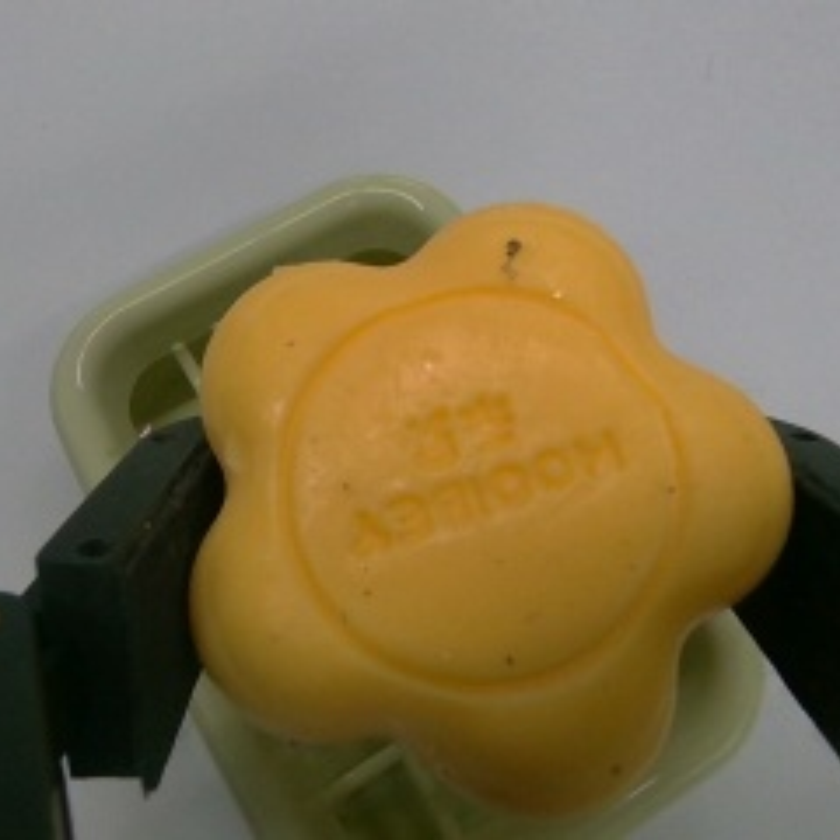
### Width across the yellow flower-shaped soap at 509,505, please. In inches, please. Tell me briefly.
Probably around 2.2 inches.

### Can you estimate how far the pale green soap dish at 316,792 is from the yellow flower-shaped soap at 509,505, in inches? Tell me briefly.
They're about 3.1 inches apart.

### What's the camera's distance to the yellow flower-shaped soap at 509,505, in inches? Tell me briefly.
Roughly 2.7 inches from the viewpoint.

